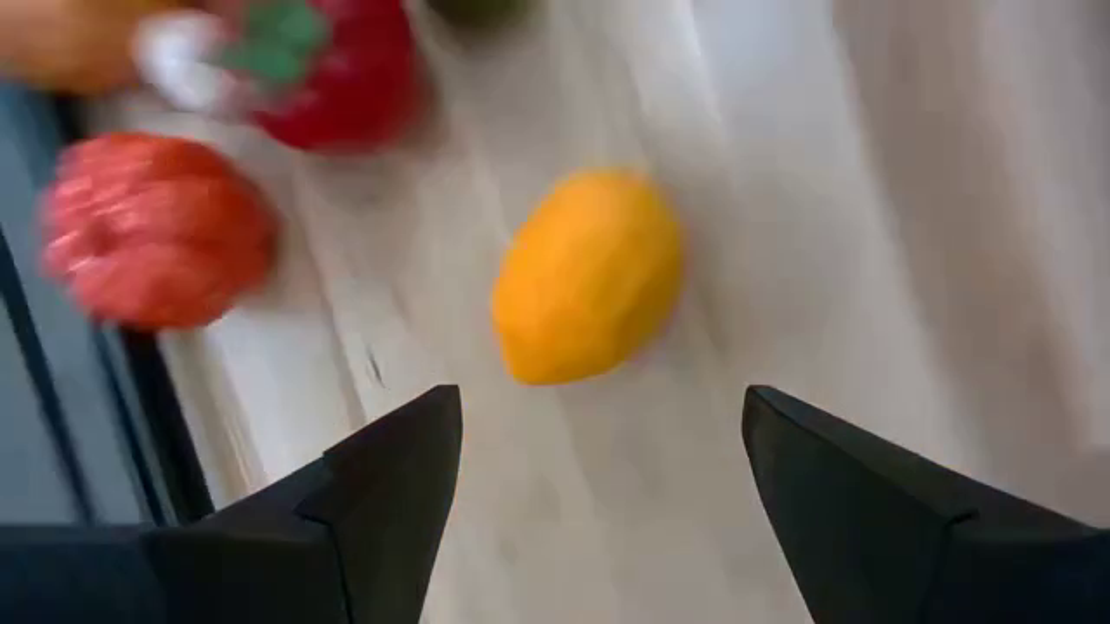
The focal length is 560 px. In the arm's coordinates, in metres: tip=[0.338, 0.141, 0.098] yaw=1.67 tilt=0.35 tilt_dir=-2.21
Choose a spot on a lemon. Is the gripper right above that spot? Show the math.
Lemon: at (590, 276)
Where the gripper would land: (662, 333)
Error right in the image ≈ -0.017 m
Error up in the image ≈ 0.025 m
Image right, in the arm's axes = (cos(yaw), sin(yaw)) = (cos(1.67), sin(1.67)) = (-0.099, 0.995)
Image up, in the arm's axes = (-sin(yaw), cos(yaw)) = (-0.995, -0.099)
Move = error right × image right + error up × image up = -0.017 × (-0.099, 0.995) + 0.025 × (-0.995, -0.099) = (-0.023, -0.019) m
Target = tip + move = (0.338, 0.141) + (-0.023, -0.019) = (0.315, 0.122) m
Length of the move = √((-0.023)² + (-0.019)²) = 0.030 m
Lined up (within 0.02 m)? 0.030 ≥ 0.02, so no
